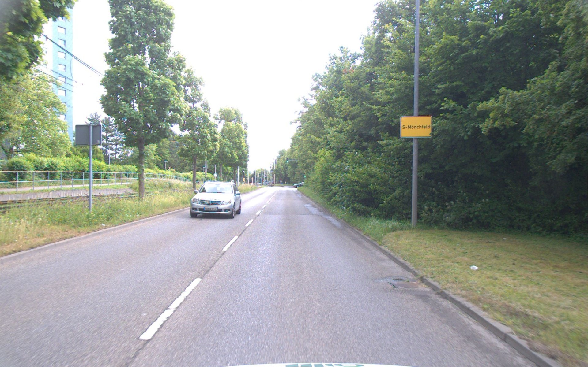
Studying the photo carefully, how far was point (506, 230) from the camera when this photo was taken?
14.0 m

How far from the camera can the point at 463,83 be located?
15.2 meters

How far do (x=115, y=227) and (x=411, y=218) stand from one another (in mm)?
9223

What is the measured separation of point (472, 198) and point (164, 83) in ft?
43.5

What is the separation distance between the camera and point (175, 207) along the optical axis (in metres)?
24.2

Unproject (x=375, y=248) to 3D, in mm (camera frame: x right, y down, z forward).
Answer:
(1814, 1531, 11667)

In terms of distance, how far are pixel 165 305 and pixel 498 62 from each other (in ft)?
44.2

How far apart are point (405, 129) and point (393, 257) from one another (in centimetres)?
553

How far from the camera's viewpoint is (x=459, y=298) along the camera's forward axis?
635 centimetres

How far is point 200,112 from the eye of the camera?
3400cm

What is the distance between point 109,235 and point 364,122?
1080 centimetres

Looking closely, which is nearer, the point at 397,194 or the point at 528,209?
the point at 528,209

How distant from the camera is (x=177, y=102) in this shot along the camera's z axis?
2239cm

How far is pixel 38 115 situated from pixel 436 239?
240 ft

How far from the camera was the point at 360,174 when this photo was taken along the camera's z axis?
16.8 meters

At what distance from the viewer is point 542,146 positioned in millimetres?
12655

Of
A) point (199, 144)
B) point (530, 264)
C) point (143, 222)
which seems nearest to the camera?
point (530, 264)

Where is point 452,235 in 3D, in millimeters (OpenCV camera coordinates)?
(3926, 1337, 12655)

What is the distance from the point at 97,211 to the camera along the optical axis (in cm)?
1481

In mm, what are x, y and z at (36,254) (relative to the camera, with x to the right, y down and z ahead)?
(-5124, 1386, 9659)

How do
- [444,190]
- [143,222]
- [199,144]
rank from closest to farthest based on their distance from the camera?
[444,190], [143,222], [199,144]

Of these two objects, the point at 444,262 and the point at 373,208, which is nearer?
the point at 444,262

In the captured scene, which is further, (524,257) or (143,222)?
(143,222)
